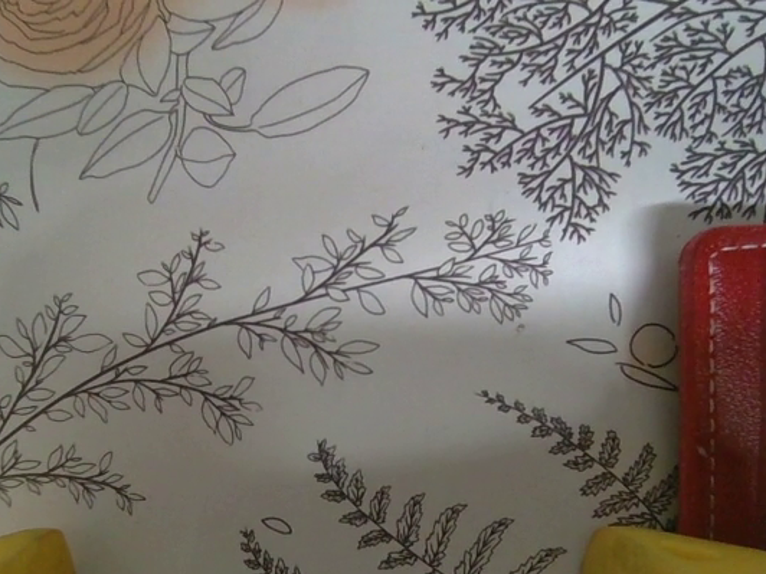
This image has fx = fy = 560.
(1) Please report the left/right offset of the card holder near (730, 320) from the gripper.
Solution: right: 5.6 cm
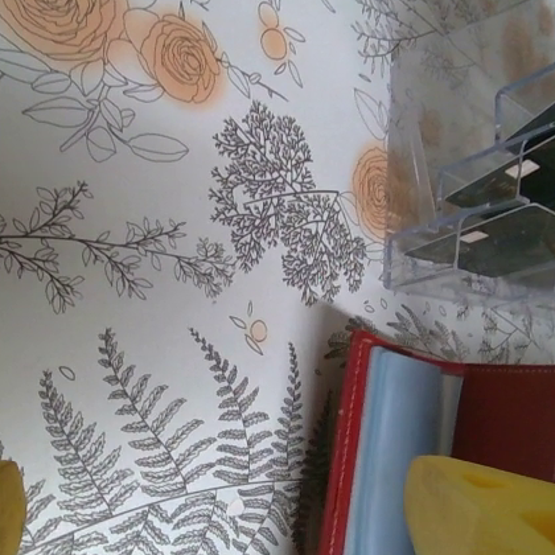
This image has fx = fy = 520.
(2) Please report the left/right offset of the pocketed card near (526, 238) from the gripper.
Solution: right: 13.3 cm
